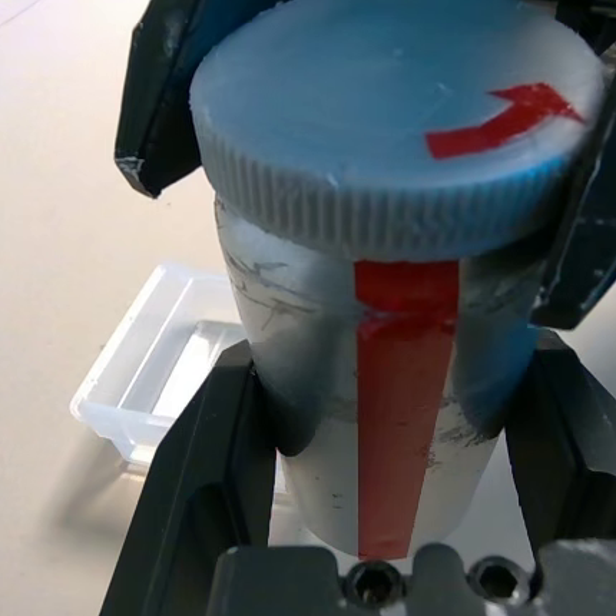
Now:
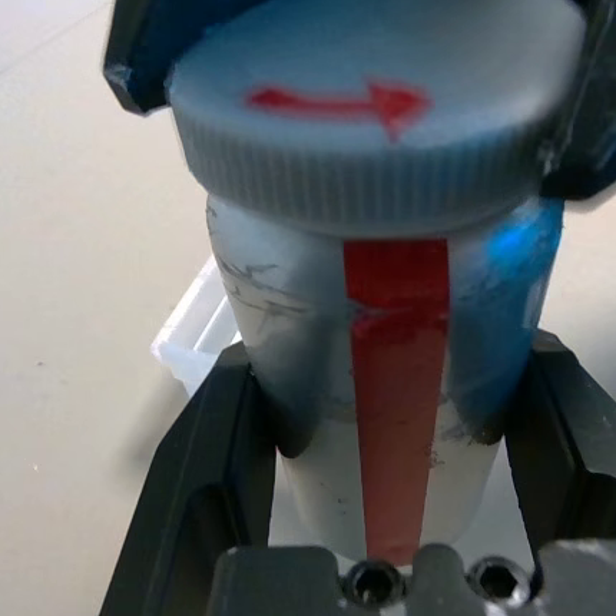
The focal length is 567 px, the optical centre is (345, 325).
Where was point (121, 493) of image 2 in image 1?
[42, 563]
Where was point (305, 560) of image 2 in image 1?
on the gripper
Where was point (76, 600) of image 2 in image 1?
out of view
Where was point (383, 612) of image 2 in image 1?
on the gripper
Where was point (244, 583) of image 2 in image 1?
on the gripper
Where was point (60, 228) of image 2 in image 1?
out of view
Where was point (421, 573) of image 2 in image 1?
on the gripper
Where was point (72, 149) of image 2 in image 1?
out of view
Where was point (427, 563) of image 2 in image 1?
on the gripper
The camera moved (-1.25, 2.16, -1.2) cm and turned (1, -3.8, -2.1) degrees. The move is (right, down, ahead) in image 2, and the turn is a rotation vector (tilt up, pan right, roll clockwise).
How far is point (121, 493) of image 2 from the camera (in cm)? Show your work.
Same point in image 1: (42, 563)
Lens distortion: small
Corrected for the turn = (42, 563) rotated by (-1, 3.8, 2.1) degrees = (78, 556)
Disparity in y = 556 - 493 = 63 px
Pixels from centre = 556 - 325 = 231 px
Depth = (focal length * move down - pixels from centre * move ahead) / disparity = (567 * 2.16 - 231 * (-1.2)) / 63 = (1224.72 - (-277.2)) / 63 = 1501.92 / 63 = 23.8 cm
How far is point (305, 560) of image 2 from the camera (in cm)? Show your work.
Same point in image 1: it moves with the camera, so can't triangulate
Depth by eye ~ 6.3 cm
